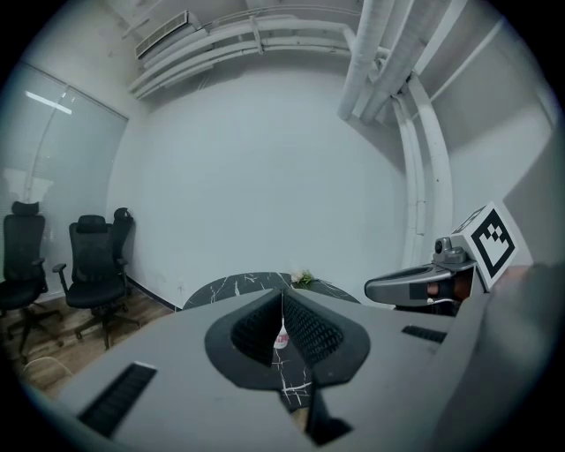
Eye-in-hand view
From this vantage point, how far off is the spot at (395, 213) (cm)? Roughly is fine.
Maybe 85 cm.
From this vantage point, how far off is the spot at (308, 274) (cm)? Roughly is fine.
Its depth is about 84 cm.
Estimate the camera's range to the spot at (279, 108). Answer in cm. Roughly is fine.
98 cm.
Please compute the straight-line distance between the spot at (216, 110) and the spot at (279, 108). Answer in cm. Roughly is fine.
Somewhere around 69 cm.
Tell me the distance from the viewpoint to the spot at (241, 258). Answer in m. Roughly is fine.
It's roughly 1.02 m from the lens.
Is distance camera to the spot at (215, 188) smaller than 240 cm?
yep
